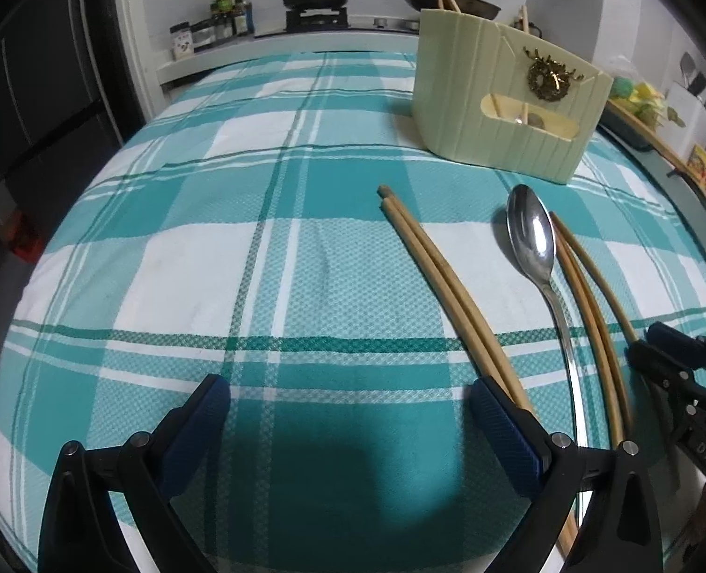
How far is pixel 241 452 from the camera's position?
0.092 m

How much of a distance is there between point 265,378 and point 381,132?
0.222 metres

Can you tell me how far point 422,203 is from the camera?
0.174m

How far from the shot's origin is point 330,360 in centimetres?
11.5

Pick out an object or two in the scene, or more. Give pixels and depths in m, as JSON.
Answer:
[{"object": "spoon", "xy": [531, 244], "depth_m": 0.137}]

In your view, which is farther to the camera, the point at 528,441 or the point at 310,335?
the point at 310,335

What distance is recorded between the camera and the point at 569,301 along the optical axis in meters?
0.134

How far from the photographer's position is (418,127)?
0.232 m

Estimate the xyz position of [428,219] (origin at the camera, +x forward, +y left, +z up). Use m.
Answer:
(0.165, -0.045, 0.040)

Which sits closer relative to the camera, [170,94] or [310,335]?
[310,335]

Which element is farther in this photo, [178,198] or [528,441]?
[178,198]

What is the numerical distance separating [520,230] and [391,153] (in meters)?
0.119

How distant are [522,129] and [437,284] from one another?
0.158m

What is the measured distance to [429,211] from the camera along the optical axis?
0.557 feet

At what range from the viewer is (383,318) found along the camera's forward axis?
0.417 ft

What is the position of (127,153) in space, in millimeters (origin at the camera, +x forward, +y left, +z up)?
(245, 274, 166)

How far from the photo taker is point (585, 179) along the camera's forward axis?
22.2 cm

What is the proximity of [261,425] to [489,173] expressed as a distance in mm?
228
